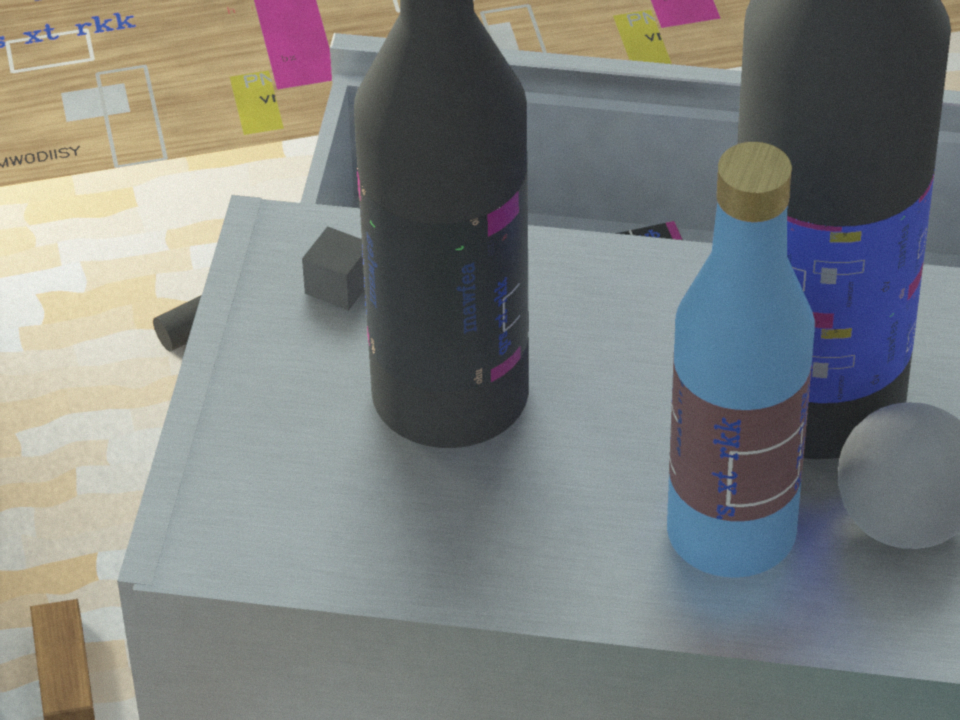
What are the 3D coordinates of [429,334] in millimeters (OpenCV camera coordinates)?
(-23, -12, 1474)

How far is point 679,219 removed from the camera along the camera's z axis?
1795 millimetres

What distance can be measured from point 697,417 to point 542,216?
1.376ft

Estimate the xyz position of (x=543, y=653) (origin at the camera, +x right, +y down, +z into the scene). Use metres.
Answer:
(0.029, 0.133, 1.463)

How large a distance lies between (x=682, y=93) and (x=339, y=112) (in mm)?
185

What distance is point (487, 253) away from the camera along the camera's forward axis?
144.1cm

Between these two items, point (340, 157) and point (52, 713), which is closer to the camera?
point (340, 157)

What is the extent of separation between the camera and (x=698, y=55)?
3.194m

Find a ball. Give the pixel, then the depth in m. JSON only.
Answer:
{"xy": [903, 475], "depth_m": 1.438}

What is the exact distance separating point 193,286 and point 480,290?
719 millimetres

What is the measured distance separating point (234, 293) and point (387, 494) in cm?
15.2

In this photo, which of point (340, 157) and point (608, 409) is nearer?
point (608, 409)

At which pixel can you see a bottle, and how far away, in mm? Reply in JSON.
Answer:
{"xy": [741, 380], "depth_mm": 1377}

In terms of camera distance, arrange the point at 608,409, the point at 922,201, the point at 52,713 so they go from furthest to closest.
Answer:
1. the point at 52,713
2. the point at 608,409
3. the point at 922,201

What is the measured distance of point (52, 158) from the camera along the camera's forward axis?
10.203 ft

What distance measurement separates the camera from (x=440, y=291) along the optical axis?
1.452m

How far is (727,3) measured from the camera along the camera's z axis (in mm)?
3245

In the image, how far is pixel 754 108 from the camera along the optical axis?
4.559 feet

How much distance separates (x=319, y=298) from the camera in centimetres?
159.7
